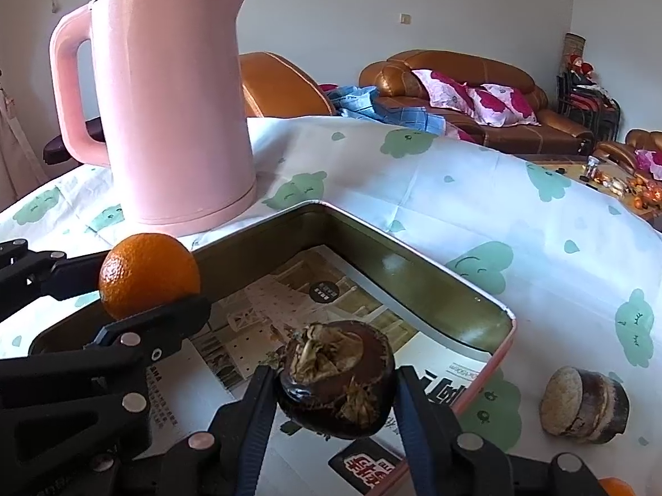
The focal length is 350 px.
<question>To switch this shot from landscape to portrait, suppose you rotate it a quarter turn to the left, counterclockwise. Would the tall pink kettle then sit below or above the dark brown round fruit seen at (339,385)?</question>
<answer>below</answer>
<question>Would pushing the tall pink kettle away from the dark brown round fruit seen at (339,385) send it rightward in this image?</question>
<answer>no</answer>
<question>Cutting away the image from the bottom up, is the dark brown round fruit seen at (339,385) gone before the tall pink kettle?</question>
<answer>yes</answer>
